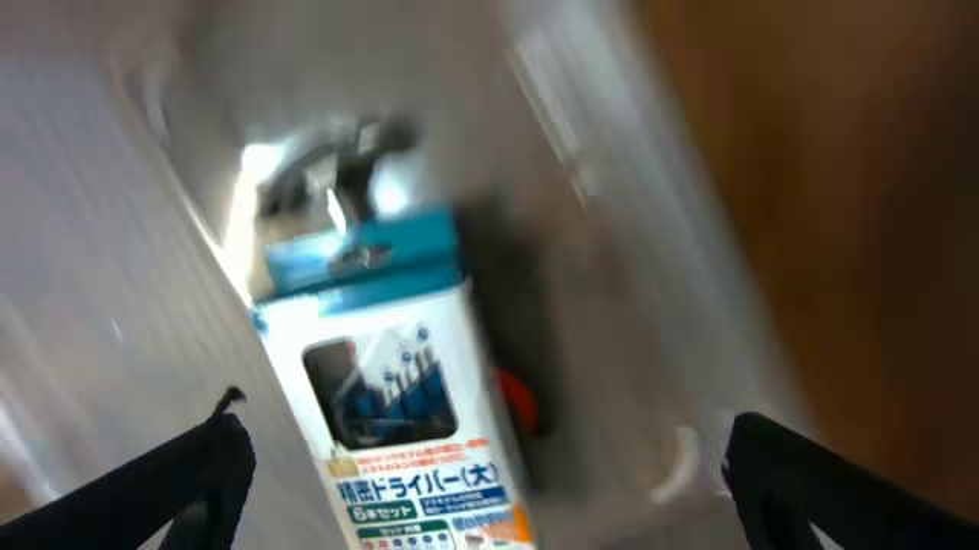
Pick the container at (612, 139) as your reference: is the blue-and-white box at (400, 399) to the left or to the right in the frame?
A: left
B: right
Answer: A
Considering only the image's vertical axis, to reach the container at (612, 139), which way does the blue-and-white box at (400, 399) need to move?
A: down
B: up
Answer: B
